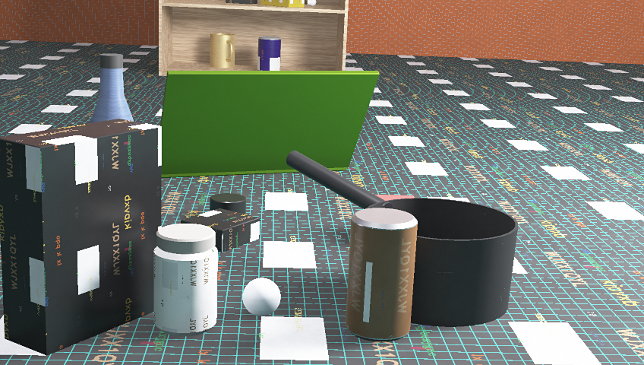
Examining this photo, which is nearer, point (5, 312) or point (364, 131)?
point (5, 312)

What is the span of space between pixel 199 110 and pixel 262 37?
1.515 metres

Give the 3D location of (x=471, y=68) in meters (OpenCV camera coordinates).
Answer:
(0.562, -0.430, 3.413)

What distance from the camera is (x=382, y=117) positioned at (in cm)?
222.4

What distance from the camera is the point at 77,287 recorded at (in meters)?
0.854

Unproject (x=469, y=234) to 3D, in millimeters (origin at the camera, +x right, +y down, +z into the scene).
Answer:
(176, 62, 1078)

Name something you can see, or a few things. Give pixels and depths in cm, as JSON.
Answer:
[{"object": "ball", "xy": [261, 296], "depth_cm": 93.2}, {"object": "box", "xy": [78, 230], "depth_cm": 84.4}]

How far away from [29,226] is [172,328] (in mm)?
171

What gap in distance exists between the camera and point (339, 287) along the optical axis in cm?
104.9

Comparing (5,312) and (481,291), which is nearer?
(5,312)

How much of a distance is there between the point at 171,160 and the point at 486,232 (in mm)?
631

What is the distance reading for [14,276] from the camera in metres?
0.843

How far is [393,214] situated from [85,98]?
62.09 inches

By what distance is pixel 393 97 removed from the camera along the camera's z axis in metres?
2.563

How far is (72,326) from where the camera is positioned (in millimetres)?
858

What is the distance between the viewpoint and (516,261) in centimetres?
117.0

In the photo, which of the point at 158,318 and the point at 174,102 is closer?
the point at 158,318

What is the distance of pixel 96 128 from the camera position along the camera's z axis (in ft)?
2.900
